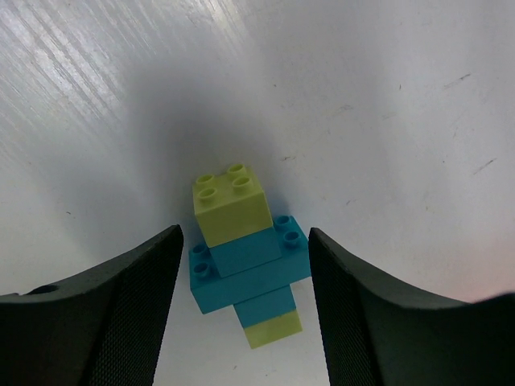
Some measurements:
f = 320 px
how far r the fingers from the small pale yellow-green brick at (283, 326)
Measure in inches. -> 2.5 in.
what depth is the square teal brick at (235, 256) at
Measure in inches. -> 5.8 in.
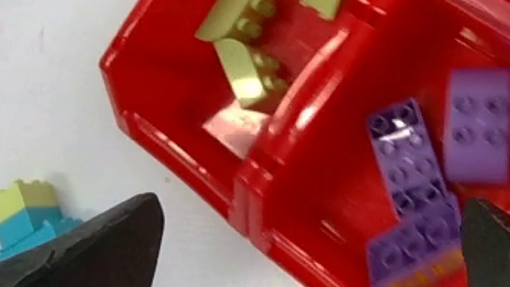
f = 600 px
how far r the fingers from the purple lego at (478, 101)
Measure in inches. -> 7.3 in.
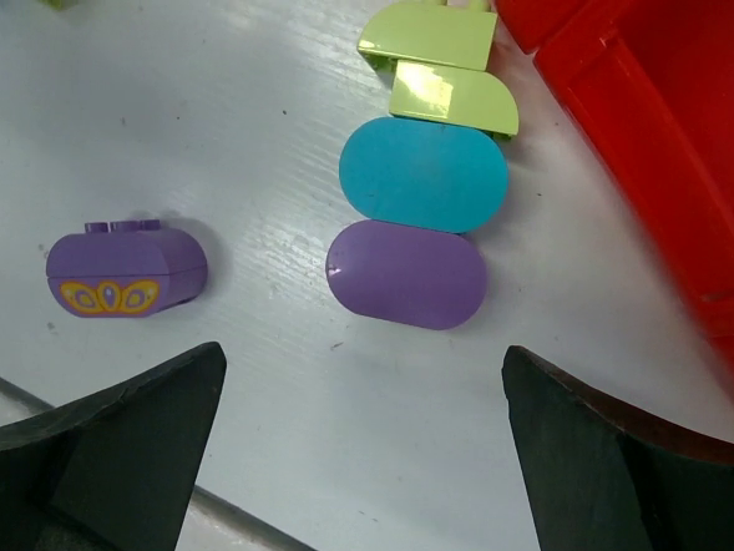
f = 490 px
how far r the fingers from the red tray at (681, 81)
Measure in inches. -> 6.3 in.
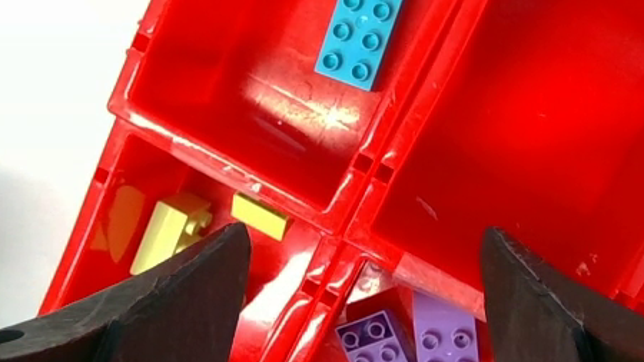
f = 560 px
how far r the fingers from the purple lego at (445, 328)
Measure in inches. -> 6.2 in.
